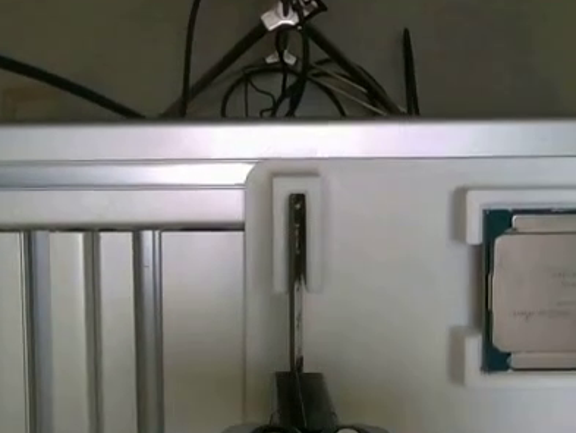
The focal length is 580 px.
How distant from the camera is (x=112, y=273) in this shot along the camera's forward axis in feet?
0.663

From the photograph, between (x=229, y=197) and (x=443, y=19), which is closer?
(x=229, y=197)

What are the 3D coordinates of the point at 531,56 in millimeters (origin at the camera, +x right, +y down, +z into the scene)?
(436, -288, 1038)

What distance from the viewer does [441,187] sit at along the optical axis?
197 mm

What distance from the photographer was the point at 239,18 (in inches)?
39.74

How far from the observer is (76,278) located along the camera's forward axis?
20.2cm

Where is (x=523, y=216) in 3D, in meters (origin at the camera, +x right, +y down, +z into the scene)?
(0.074, 0.000, 0.187)

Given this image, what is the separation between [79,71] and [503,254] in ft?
3.186

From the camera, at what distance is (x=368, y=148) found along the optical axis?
19.8cm

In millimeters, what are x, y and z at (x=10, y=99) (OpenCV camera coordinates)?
(-503, -212, 1005)

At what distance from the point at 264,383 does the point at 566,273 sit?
0.345 ft

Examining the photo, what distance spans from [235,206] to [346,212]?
3.8cm

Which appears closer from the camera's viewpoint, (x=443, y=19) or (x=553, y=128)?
(x=553, y=128)

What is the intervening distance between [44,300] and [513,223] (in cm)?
16.1

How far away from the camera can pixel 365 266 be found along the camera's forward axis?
19.9cm

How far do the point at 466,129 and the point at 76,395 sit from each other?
16.6 centimetres

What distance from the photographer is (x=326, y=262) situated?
0.651ft

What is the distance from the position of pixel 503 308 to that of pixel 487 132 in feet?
0.193

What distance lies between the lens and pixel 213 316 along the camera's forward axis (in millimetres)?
205

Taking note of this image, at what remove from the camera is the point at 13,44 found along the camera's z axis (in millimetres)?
998
